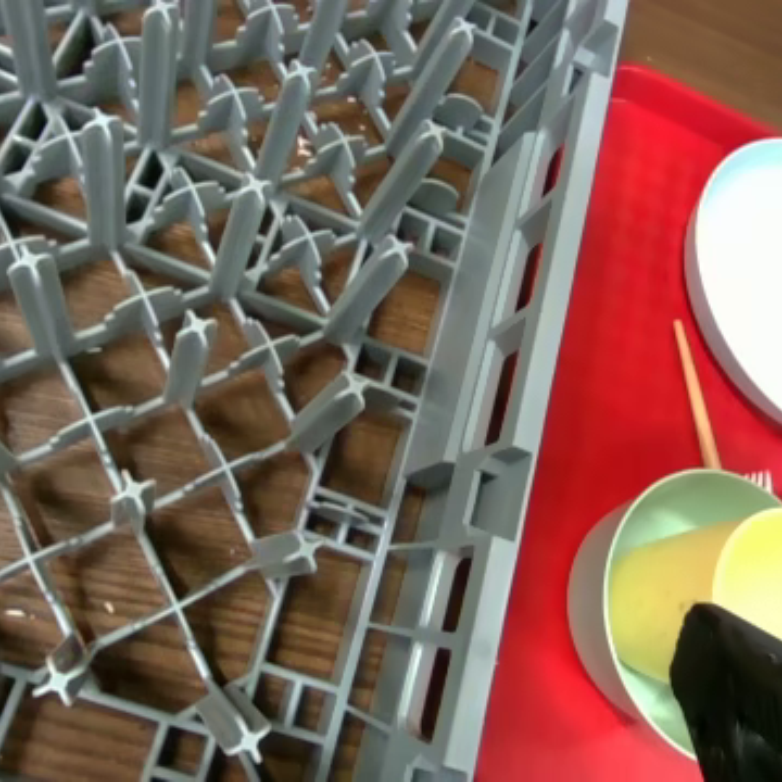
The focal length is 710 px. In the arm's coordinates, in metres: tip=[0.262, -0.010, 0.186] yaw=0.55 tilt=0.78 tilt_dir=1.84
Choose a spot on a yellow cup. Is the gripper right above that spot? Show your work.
Yellow cup: at (772, 565)
Spot straight below the gripper: (202, 614)
Offset right in the picture ≈ 0.209 m
Offset up in the picture ≈ 0.019 m
Picture right, in the arm's axes = (cos(yaw), sin(yaw)) = (cos(0.55), sin(0.55)) = (0.853, 0.523)
Picture up, in the arm's axes = (-sin(yaw), cos(yaw)) = (-0.523, 0.853)
Move = offset right × picture right + offset up × picture up = 0.209 × (0.853, 0.523) + 0.019 × (-0.523, 0.853) = (0.168, 0.126) m
New position = tip + move = (0.262, -0.010) + (0.168, 0.126) = (0.430, 0.116) m
Length of the move = √(0.168² + 0.126²) = 0.210 m
Lined up (within 0.02 m)? 0.210 ≥ 0.02, so no
